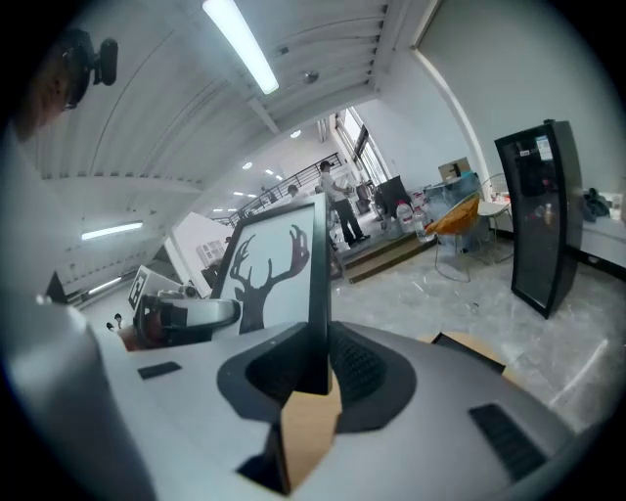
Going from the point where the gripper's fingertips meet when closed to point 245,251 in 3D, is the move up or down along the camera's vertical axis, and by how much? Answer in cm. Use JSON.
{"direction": "up", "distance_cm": 4.8}

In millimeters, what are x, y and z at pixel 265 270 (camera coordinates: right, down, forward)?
(-58, 24, 152)

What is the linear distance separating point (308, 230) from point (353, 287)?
6.442 feet

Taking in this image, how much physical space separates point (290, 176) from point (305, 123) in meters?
3.955

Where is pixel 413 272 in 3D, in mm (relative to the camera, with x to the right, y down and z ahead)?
(1124, 290, 1584)

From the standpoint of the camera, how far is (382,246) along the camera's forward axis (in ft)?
7.466

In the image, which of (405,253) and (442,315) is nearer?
(442,315)

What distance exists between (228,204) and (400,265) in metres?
6.137

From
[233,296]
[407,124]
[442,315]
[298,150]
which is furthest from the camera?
[298,150]

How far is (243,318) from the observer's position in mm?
133

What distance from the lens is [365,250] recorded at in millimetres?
2482

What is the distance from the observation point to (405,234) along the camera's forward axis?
2.241 meters

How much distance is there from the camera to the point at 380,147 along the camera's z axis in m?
3.067

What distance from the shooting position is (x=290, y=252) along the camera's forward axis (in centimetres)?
15.1

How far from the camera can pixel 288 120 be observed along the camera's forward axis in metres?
2.008

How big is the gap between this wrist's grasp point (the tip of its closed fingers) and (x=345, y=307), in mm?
1687

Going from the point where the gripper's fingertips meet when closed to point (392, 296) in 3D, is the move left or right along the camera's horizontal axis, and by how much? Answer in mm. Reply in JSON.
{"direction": "right", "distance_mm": 772}

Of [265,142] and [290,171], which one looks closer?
[265,142]

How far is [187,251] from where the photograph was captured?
10.312ft

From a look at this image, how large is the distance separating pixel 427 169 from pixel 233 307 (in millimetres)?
2970

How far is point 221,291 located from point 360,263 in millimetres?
2291

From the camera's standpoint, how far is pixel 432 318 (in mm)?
913

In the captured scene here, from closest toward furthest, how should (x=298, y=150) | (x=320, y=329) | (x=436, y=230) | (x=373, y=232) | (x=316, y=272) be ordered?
(x=320, y=329), (x=316, y=272), (x=436, y=230), (x=373, y=232), (x=298, y=150)

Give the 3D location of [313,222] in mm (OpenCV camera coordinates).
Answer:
(-7, -28, 159)

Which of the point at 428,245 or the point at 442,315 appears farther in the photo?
the point at 428,245

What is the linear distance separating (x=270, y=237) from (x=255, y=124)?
9.061 ft

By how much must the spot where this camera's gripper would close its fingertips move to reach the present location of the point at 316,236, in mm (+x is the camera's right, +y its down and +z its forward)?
(4, -65, 43)
